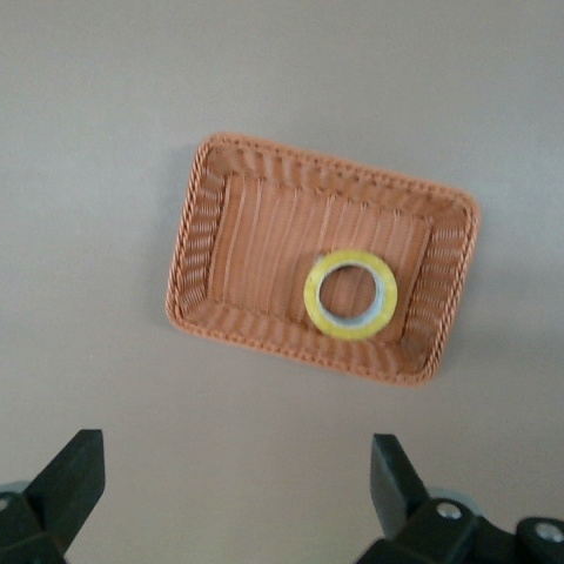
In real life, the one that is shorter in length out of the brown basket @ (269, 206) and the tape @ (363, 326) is the tape.
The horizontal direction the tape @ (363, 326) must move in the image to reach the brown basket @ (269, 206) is left.
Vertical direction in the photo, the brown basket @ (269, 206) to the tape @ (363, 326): down.
